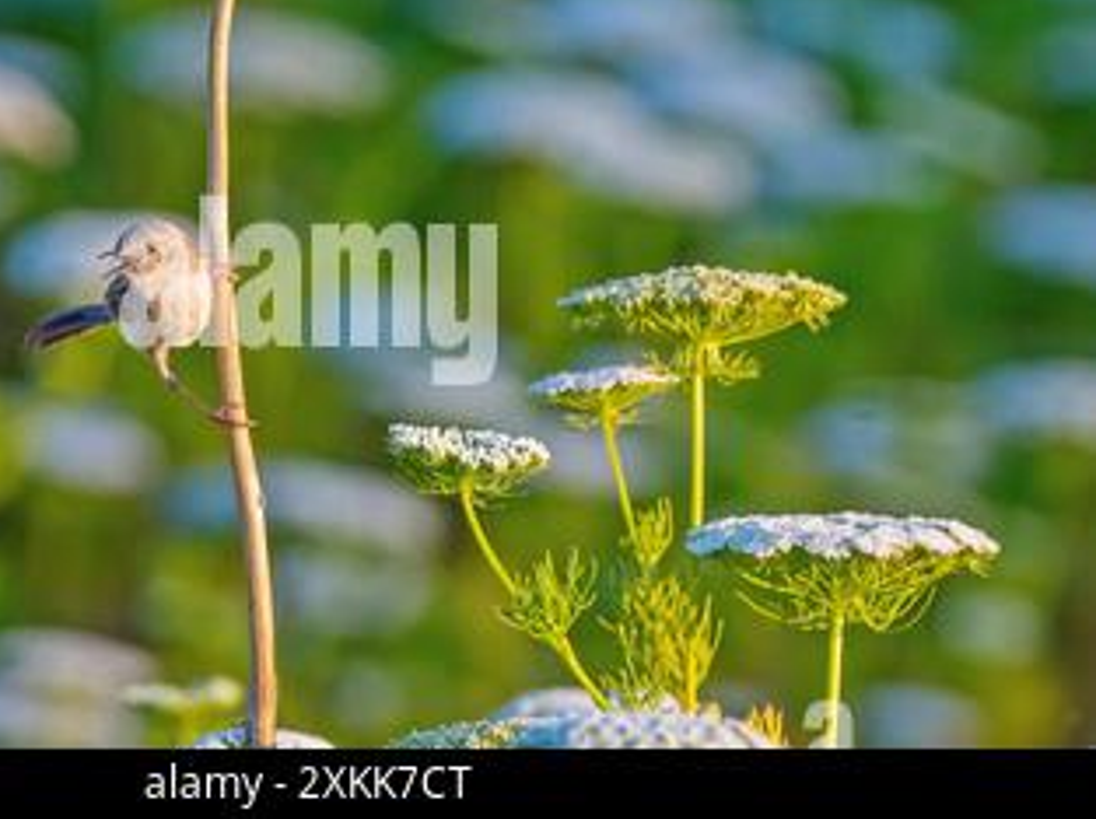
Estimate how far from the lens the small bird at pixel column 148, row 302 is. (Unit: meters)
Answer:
1.429 m
